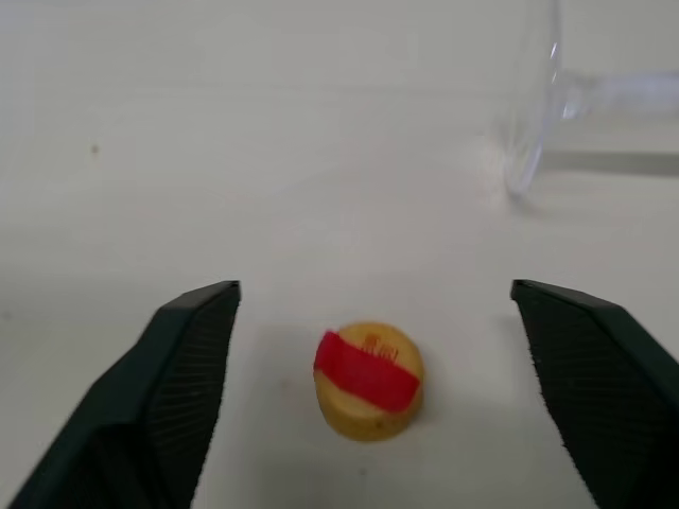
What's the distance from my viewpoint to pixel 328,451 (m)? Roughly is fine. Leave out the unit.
0.11

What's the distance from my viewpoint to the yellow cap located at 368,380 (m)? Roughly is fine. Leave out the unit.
0.11

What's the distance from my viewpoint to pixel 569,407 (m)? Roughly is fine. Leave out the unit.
0.08

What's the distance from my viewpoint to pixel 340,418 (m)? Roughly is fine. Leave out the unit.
0.10

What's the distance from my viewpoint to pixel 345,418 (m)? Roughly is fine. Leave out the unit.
0.10

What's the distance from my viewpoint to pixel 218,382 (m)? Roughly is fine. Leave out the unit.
0.08

